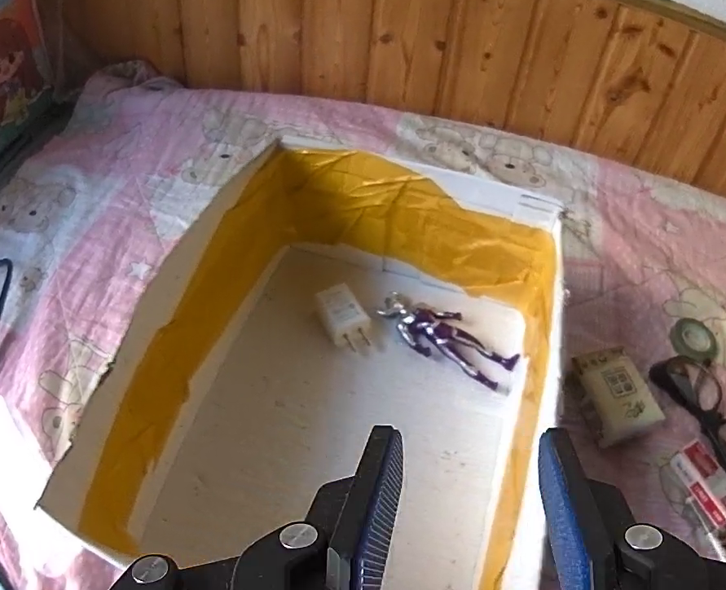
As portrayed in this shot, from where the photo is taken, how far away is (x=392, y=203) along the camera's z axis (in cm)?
38.1

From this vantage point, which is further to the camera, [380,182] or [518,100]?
[518,100]

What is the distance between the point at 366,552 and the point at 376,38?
59.3 centimetres

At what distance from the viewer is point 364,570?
77 millimetres

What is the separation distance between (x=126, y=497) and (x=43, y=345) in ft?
0.633

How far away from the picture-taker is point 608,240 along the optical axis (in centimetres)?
47.7

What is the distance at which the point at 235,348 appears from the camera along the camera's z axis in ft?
1.273

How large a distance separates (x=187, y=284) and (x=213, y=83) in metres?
0.461

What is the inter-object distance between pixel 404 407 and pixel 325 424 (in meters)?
0.059

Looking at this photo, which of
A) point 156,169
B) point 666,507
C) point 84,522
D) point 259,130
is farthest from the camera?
point 259,130

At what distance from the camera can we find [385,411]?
356mm

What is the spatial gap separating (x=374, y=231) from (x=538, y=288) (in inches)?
5.45

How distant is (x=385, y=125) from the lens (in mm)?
588

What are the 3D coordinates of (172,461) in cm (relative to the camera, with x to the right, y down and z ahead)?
(-13.8, 11.3, 32.3)

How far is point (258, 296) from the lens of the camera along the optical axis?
0.420m

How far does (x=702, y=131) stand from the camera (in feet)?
1.671

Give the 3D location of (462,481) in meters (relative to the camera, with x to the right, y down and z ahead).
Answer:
(0.064, 0.127, 0.322)

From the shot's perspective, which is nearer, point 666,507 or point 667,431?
point 666,507

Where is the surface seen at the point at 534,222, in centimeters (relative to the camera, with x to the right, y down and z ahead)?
(12.2, -5.3, 34.6)

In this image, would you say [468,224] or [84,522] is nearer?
[84,522]

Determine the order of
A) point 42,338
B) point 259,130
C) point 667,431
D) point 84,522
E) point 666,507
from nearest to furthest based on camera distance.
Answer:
point 84,522
point 666,507
point 667,431
point 42,338
point 259,130

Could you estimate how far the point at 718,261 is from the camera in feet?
1.546

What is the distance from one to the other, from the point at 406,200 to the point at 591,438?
0.229 meters
